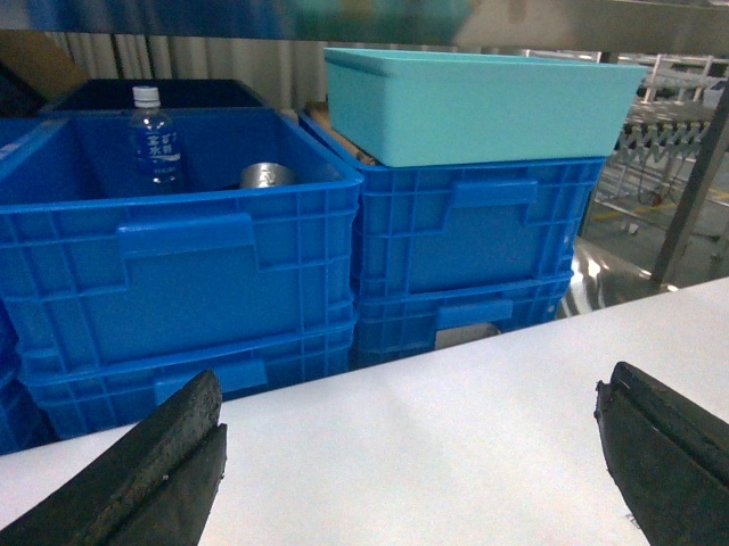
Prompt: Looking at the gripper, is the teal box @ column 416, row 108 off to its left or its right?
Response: Looks like right.

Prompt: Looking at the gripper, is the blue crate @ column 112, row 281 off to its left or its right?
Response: Looks like left.

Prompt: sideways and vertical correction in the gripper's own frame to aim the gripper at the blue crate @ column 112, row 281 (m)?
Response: Move the gripper 0.225m to the left and 0.122m down.

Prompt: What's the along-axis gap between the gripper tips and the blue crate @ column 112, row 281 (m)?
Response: It's 0.255m.

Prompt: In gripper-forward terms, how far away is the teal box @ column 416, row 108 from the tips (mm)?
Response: 387mm or so.

